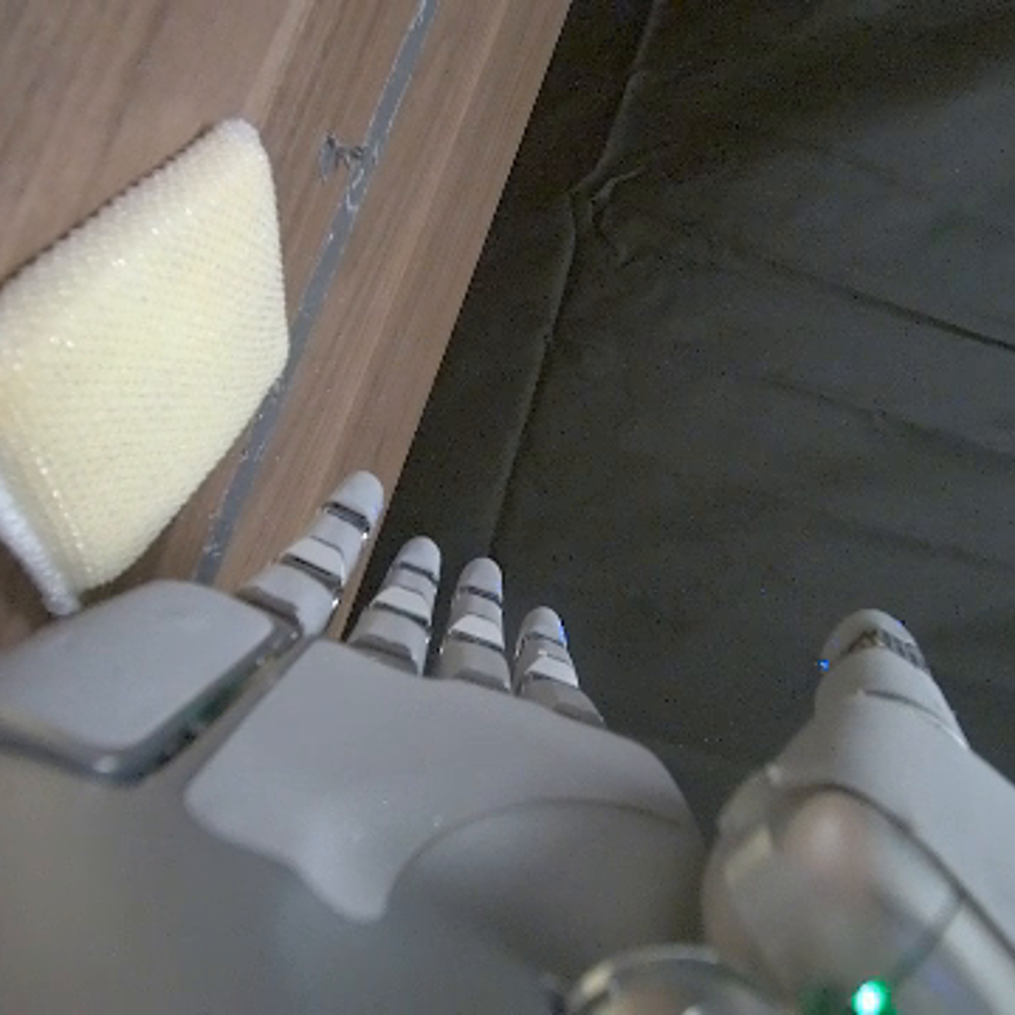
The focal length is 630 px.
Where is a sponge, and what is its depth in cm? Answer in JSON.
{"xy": [94, 384], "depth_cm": 13.3}
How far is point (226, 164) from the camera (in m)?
0.16
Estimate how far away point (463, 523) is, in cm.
50.7
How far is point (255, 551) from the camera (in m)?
0.28
